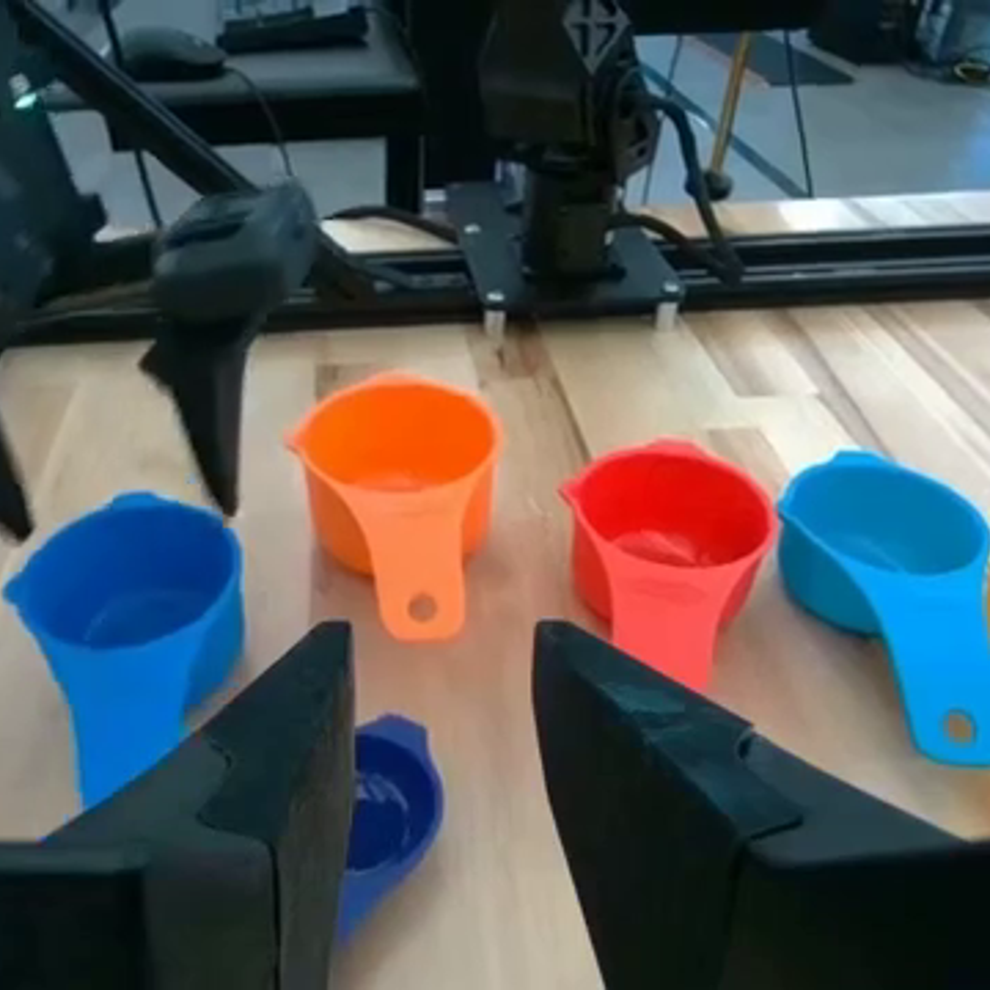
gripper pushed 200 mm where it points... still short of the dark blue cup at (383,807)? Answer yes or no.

No.

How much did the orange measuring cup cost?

Can't tell from the photo.

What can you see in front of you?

Several colourful measuring cups sit on a wooden tabletop between and beyond your dark gripper fingers, with black robotic equipment behind them.

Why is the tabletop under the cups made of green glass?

It isn't green glass; the tabletop looks like light-coloured wood.

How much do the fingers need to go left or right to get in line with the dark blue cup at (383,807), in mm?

9 mm to the left.

